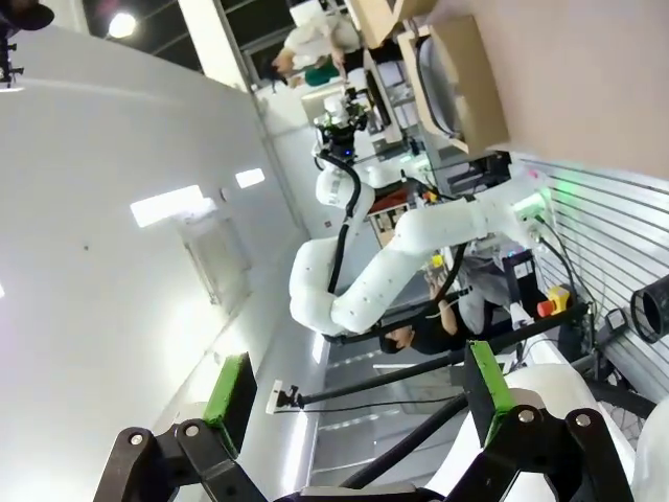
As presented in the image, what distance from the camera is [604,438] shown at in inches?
3.01

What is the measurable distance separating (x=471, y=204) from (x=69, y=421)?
1.914m

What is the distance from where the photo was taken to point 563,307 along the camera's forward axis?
83.2cm

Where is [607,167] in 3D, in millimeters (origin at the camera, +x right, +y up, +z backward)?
(313, 103, -350)

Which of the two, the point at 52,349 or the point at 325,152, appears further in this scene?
the point at 52,349

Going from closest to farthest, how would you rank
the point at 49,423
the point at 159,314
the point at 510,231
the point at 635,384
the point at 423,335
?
the point at 635,384 < the point at 510,231 < the point at 49,423 < the point at 159,314 < the point at 423,335

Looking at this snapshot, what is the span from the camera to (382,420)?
404.7 centimetres

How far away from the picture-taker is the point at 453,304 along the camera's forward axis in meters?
2.663

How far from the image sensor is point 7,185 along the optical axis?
1.334m

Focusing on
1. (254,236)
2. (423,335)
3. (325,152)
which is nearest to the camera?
(325,152)

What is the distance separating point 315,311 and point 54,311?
1422mm

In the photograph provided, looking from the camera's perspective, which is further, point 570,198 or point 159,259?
point 159,259

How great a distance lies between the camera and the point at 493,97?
588 millimetres

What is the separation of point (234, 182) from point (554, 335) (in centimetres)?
366.2

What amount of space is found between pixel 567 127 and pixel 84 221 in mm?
2244

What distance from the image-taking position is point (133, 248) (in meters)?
2.222

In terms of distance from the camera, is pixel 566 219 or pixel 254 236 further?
pixel 254 236

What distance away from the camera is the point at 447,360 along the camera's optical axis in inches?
24.79

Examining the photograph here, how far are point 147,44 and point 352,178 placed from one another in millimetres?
5111

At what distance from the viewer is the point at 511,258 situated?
218.2 cm

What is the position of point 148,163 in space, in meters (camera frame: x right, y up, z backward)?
(-1.392, 0.706, -2.568)

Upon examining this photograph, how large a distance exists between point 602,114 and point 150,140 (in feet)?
9.763

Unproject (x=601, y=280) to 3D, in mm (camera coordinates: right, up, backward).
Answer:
(570, -49, -677)
